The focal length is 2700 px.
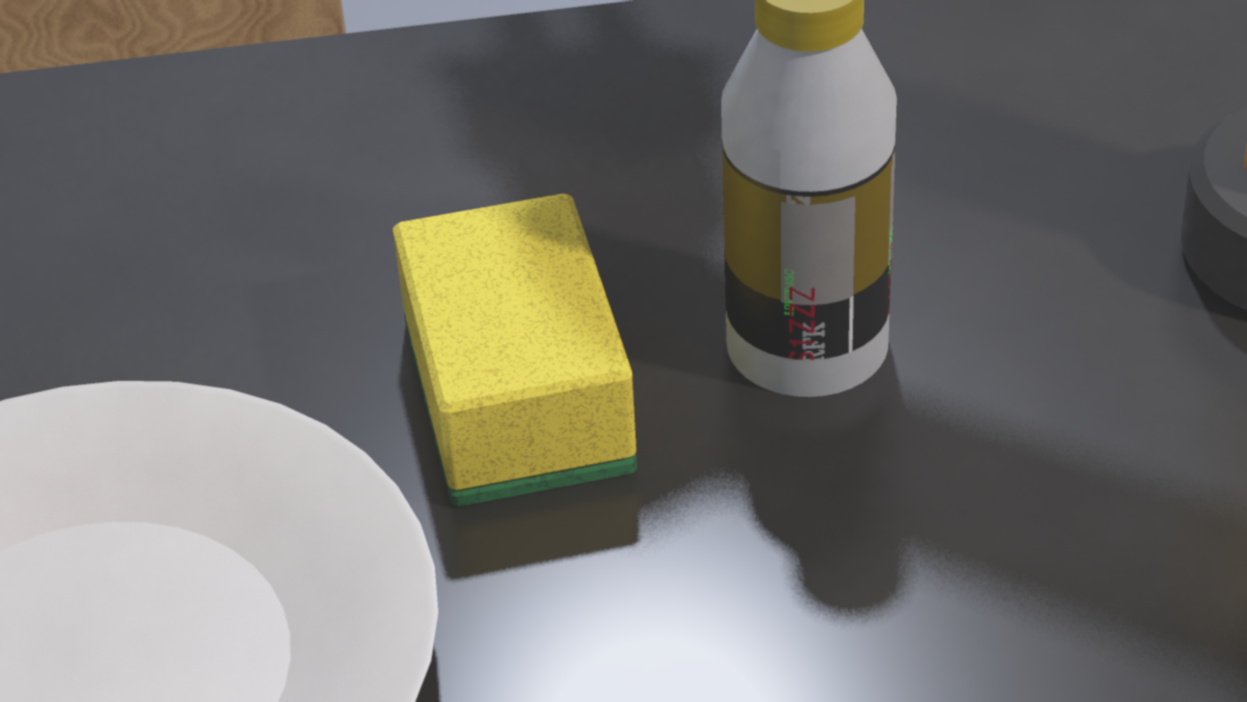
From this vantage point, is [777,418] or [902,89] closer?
[777,418]

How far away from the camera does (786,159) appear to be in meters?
0.75

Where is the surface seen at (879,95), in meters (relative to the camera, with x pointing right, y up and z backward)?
(0.071, 0.071, -0.752)

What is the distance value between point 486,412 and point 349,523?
5.0 centimetres

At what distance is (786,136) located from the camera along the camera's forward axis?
2.447 feet

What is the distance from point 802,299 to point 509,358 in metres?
0.09

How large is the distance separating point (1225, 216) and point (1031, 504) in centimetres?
11.3

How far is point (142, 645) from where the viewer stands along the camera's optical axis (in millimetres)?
742

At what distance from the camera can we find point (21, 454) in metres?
0.79

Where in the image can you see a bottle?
(808,199)

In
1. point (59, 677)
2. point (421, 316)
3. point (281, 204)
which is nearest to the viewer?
point (59, 677)

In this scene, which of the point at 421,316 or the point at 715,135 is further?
the point at 715,135

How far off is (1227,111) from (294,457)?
0.34m

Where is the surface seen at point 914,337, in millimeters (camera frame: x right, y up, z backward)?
(89, 4, -827)

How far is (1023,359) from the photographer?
0.82 metres

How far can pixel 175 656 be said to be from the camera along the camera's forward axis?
2.423 feet

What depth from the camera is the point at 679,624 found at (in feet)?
2.44

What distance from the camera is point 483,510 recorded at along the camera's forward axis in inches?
30.71
